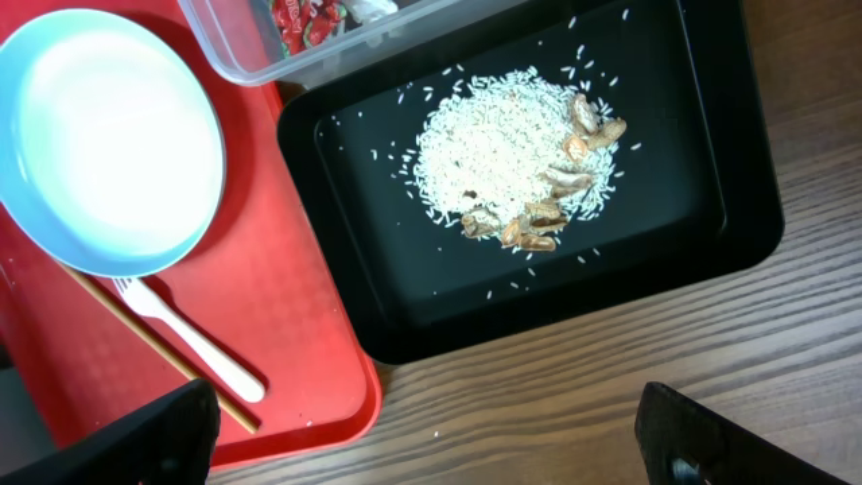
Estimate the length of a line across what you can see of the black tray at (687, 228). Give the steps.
Actual size ≈ 26.9 cm
Edges: (313, 226), (758, 100)
Size in pixels = √((758 - 313)² + (226 - 100)²) = 462 px
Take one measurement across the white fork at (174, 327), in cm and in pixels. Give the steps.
Actual size ≈ 14.6 cm
Edges: (117, 279), (259, 399)
Size in pixels = √((259 - 117)² + (399 - 279)²) = 186 px
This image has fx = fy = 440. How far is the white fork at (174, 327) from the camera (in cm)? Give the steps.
Distance from the camera = focal length × actual size / size in pixels = 440 × 14.6 / 186 = 34.5 cm
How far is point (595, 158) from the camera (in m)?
0.28
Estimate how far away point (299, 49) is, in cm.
26.0
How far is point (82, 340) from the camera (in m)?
0.36
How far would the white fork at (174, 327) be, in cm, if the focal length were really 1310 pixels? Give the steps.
Distance from the camera = focal length × actual size / size in pixels = 1310 × 14.6 / 186 = 102.8 cm
